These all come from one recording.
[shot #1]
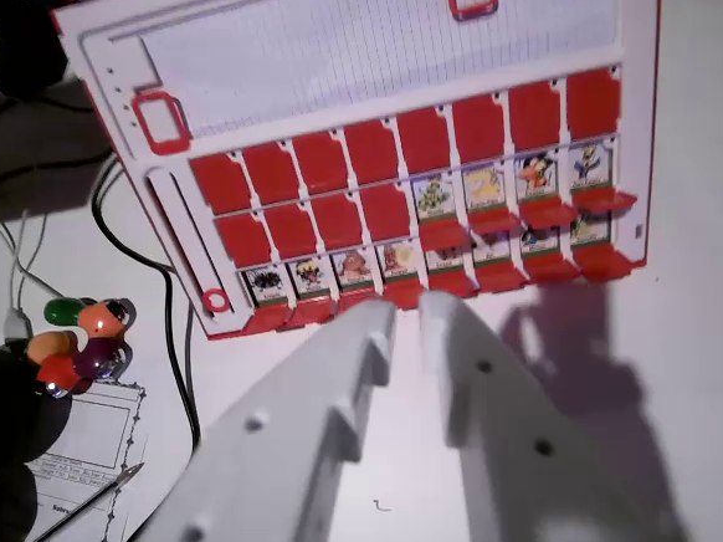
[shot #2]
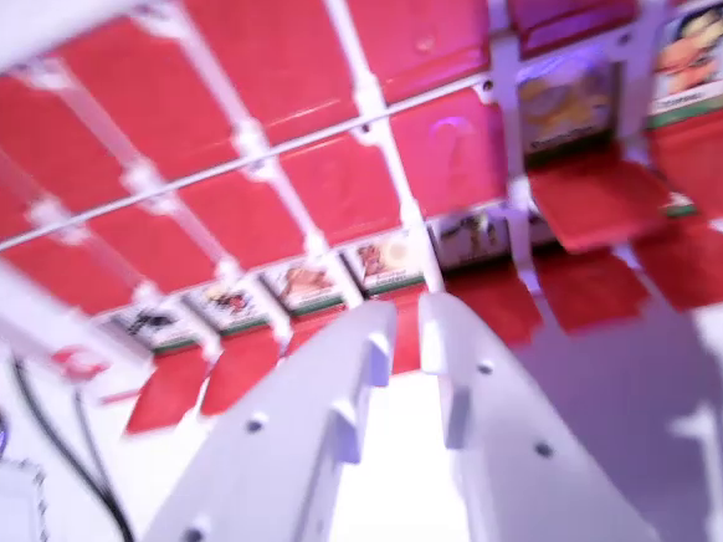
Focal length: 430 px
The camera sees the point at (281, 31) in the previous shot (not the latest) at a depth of 23 centimeters.
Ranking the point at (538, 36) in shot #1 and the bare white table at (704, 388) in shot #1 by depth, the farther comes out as the bare white table at (704, 388) in shot #1.
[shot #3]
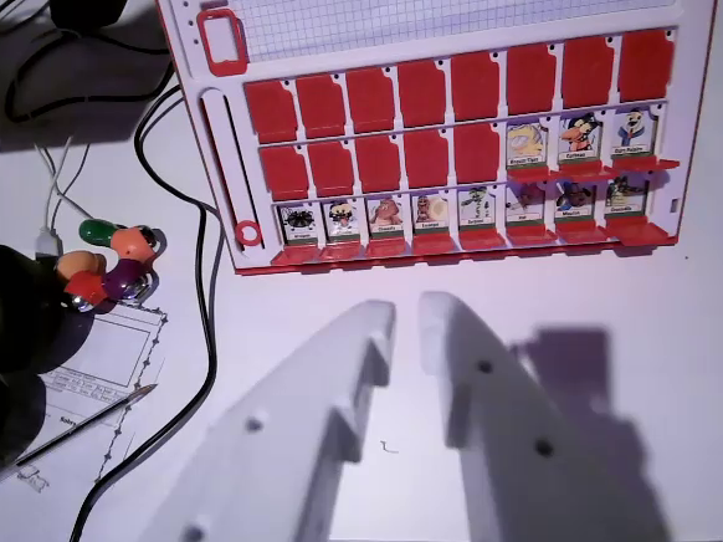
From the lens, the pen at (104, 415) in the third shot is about 31 centimeters away.
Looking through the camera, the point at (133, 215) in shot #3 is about 37 centimeters away.
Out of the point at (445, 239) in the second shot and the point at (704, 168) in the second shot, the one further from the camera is the point at (445, 239) in the second shot.
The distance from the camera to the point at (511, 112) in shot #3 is 26 centimeters.
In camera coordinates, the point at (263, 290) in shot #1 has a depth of 31 centimeters.
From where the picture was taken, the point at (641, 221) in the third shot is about 28 centimeters away.
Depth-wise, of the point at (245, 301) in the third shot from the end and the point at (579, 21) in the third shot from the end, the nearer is the point at (579, 21) in the third shot from the end.
